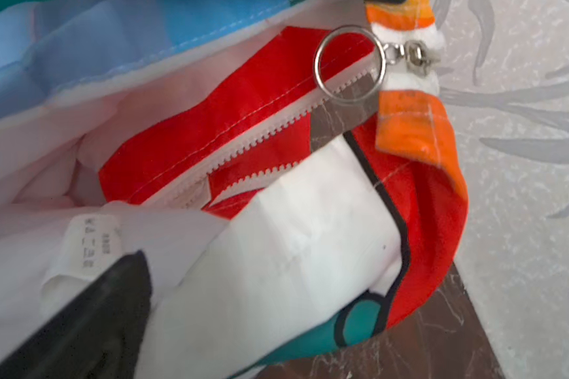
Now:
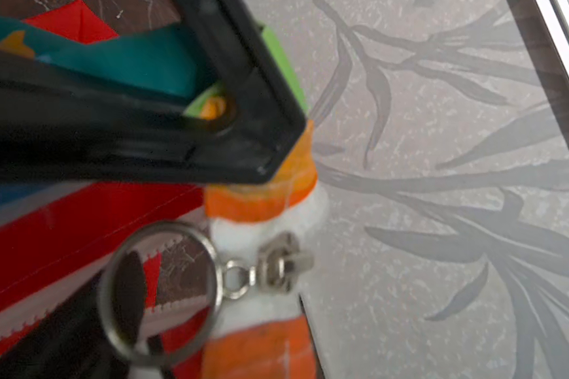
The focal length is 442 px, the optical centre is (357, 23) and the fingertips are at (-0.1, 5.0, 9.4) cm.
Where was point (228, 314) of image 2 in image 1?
[390, 79]
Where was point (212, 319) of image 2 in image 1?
[381, 82]
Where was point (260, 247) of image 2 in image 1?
[404, 42]
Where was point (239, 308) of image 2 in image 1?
[396, 77]
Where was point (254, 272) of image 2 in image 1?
[402, 50]
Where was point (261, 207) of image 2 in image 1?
[400, 20]
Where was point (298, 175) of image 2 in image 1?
[422, 6]
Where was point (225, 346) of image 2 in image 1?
[391, 95]
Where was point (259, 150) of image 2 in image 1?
out of view
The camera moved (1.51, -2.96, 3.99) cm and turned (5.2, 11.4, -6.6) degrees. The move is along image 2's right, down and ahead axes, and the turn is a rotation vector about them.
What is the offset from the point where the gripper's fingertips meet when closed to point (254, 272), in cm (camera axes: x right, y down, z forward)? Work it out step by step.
Same point in image 1: (402, 50)
Lens distortion: small
Without the rotation = (402, 50) rotated by (-5.2, -11.4, 6.6) degrees = (308, 91)
Parallax in y = 91 - 272 = -181 px
Pixels from centre = 91 - 23 = 68 px
Depth = (focal length · move down - pixels from centre · move ahead) / parallax = (442 · (-2.96) - 68 · 3.99) / (-181) = (-1308.32 - 271.32) / (-181) = -1579.64 / (-181) = 8.7 cm
Right of the camera ≈ -2.0 cm
Down from the camera ≈ 4.6 cm
Offset = (right, down, depth) - fingertips = (-2.0, 4.6, 8.7) - (-0.1, 5.0, 9.4) = (-1.9, -0.4, -0.7) cm
Between the fingers? yes
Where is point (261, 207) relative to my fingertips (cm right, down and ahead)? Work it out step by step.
Same point in image 1: (400, 20)
Lens distortion: small, but non-square pixels can throw off triangulation
Depth by eye ≈ 8.5 cm
Right of the camera ≈ -1.8 cm
Down from the camera ≈ 3.3 cm
Offset = (right, down, depth) - fingertips = (-1.8, 3.3, 8.5) - (-0.1, 5.0, 9.4) = (-1.7, -1.7, -0.9) cm
Between the fingers? no
